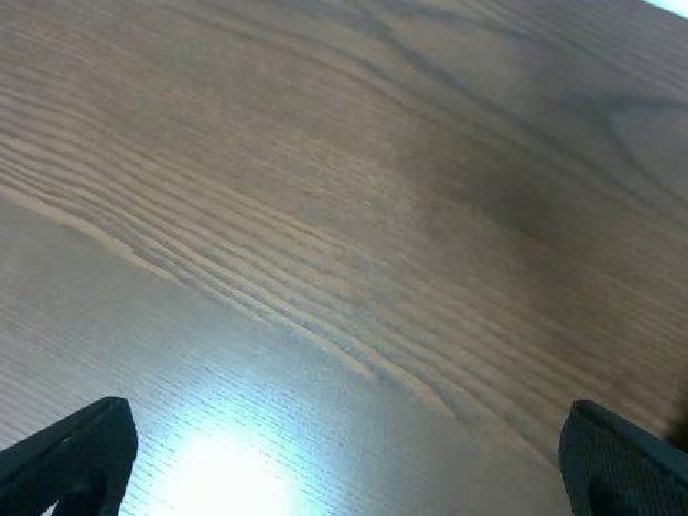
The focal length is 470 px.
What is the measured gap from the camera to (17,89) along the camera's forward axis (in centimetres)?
36.8

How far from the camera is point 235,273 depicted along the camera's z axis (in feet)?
1.13

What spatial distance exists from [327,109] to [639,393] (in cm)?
30.8

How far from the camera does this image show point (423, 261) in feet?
1.12

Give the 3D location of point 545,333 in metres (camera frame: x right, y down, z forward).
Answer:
(0.145, 0.054, 0.334)

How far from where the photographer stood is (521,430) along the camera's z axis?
0.33 metres

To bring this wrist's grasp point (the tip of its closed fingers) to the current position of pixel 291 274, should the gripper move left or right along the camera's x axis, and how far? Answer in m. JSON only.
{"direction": "left", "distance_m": 0.037}

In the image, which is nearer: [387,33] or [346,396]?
[346,396]

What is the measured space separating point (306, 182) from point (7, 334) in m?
0.25

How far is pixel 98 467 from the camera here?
3.26 inches

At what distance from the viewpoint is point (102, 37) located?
0.37 metres

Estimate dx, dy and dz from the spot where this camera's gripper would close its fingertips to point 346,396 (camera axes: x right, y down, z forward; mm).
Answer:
(3, 65, 236)

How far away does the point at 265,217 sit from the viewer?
13.77 inches

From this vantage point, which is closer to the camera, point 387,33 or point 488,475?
point 488,475

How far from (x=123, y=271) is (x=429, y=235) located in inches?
9.02

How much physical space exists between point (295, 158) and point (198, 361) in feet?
0.55

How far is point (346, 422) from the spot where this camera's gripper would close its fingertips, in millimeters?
248

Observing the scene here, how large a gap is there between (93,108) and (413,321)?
298mm

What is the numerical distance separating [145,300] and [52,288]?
72 mm

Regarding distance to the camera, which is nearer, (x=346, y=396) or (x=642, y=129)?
(x=346, y=396)

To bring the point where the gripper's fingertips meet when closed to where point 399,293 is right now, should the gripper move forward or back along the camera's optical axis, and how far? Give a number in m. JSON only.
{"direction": "forward", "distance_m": 0.245}

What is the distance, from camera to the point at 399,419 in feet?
1.08

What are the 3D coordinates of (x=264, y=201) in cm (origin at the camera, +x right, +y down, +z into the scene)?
(-6.0, -4.3, 35.1)

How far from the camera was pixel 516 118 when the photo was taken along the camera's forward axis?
35.6cm

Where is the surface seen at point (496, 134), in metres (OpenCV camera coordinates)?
(0.116, -0.095, 0.355)
